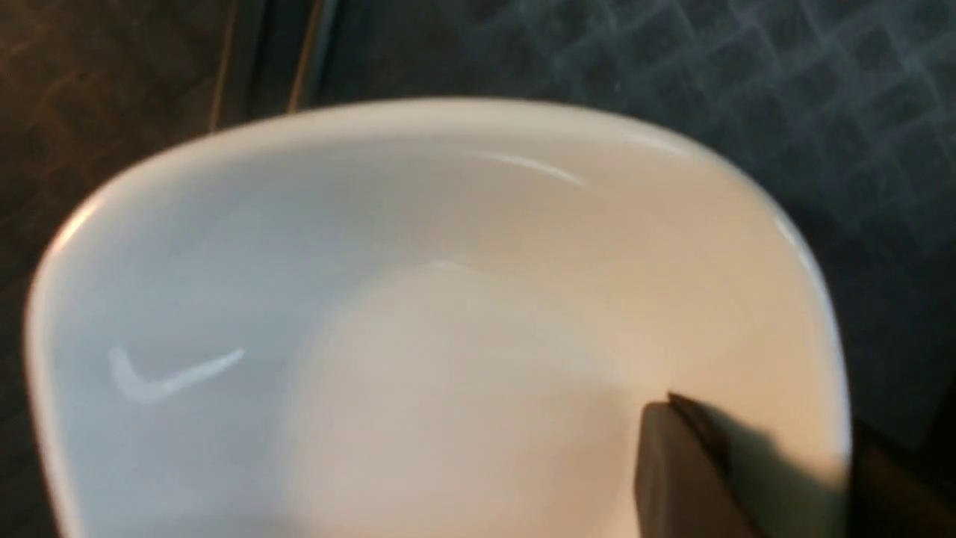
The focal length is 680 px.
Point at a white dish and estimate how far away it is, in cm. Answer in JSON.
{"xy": [376, 303], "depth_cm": 10.8}
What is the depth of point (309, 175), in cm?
8.9
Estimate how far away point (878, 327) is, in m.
0.128
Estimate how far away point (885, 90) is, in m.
0.116
